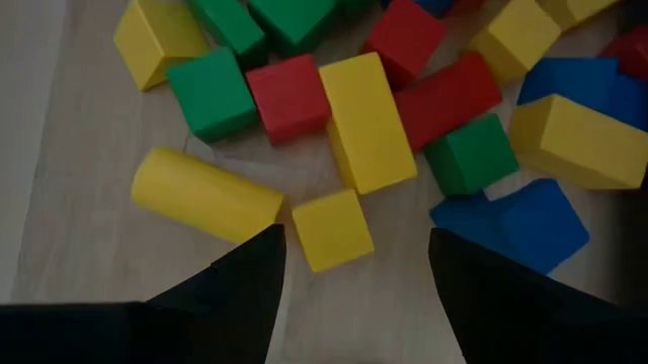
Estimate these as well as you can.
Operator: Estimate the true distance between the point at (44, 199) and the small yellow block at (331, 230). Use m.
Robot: 0.137
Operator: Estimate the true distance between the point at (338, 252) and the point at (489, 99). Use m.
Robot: 0.114
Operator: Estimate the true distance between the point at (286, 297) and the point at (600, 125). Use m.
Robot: 0.183
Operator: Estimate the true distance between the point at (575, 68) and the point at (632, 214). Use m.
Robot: 0.101
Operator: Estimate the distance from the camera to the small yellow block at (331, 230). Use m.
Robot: 0.144
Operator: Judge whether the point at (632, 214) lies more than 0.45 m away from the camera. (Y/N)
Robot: N
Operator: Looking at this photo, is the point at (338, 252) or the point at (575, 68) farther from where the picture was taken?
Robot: point at (575, 68)
